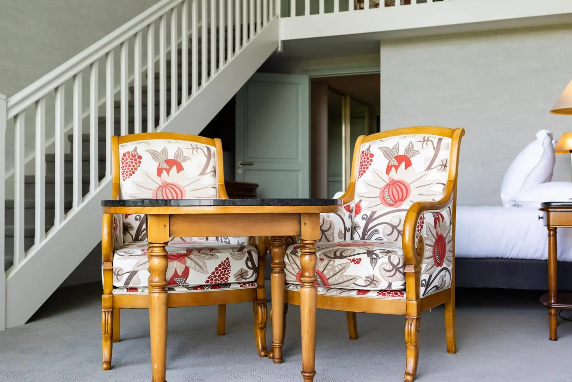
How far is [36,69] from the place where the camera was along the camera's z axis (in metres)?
4.59

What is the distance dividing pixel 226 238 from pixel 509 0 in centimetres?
366

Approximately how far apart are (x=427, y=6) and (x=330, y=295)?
383 cm

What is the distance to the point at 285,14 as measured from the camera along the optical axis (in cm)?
730

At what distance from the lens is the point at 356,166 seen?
270 cm

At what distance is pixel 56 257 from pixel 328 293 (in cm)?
186

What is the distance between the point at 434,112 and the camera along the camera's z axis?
18.5 ft

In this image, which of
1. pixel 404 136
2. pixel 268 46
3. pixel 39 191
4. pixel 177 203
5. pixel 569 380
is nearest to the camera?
pixel 177 203

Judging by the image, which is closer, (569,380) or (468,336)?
(569,380)

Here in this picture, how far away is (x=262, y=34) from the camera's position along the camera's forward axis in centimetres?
539

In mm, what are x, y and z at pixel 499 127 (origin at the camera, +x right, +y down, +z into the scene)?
(1988, -586, 5427)

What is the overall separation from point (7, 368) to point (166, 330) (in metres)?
0.70

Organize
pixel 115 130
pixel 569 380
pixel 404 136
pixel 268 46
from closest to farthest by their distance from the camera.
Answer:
1. pixel 569 380
2. pixel 404 136
3. pixel 115 130
4. pixel 268 46

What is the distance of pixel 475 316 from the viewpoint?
3.25 meters

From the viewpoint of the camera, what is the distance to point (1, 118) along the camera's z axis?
3.01 m

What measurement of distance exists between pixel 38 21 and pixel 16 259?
2312 mm

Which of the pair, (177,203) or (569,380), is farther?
(569,380)

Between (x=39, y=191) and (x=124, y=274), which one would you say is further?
(x=39, y=191)

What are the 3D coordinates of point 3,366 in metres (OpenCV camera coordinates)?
(-1.09, 0.68, 2.29)

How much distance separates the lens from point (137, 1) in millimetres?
5789

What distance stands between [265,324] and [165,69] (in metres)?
2.62

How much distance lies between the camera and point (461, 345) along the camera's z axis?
2.57 metres

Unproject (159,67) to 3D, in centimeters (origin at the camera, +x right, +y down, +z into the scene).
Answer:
(-91, -90, 430)
